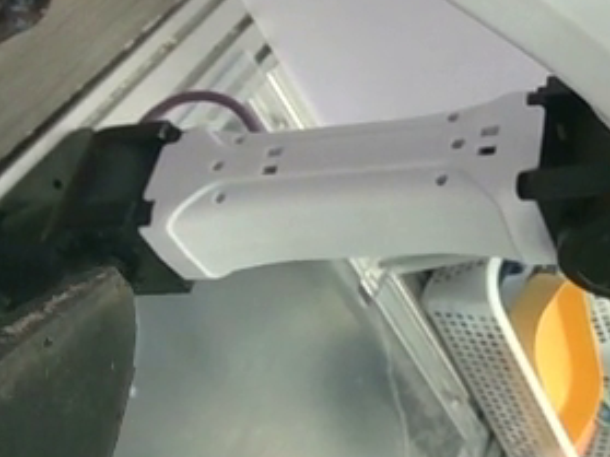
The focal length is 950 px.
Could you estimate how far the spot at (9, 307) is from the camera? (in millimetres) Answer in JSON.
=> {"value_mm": 561}
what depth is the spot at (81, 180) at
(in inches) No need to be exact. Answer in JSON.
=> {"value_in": 20}
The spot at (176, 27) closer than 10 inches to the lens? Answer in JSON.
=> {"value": false}
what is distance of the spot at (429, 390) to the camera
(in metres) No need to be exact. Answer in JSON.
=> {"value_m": 0.91}
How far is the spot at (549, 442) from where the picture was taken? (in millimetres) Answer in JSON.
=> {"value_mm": 915}
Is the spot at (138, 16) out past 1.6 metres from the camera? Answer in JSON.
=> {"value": false}
